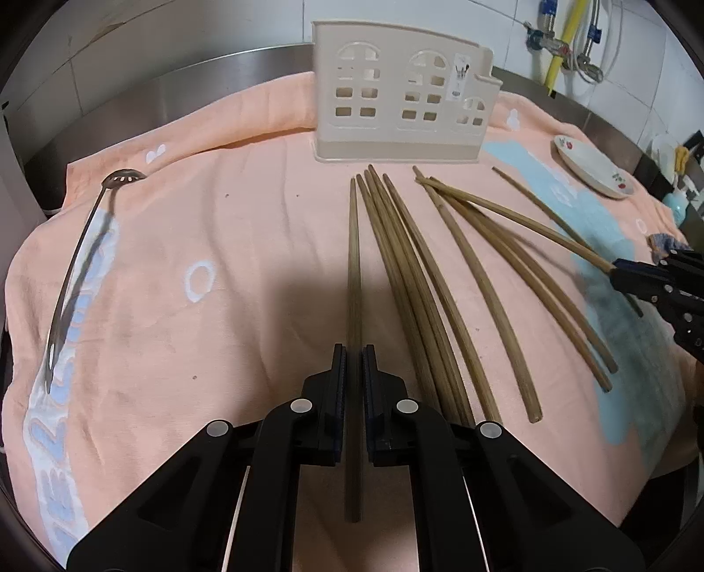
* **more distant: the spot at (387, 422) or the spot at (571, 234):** The spot at (571, 234).
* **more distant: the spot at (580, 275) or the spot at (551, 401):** The spot at (580, 275).
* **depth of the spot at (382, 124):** 22 cm.
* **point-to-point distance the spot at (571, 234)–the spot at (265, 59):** 38 cm.
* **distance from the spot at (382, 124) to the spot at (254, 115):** 14 cm.
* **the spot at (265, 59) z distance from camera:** 22 cm.
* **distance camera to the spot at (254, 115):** 24 cm.
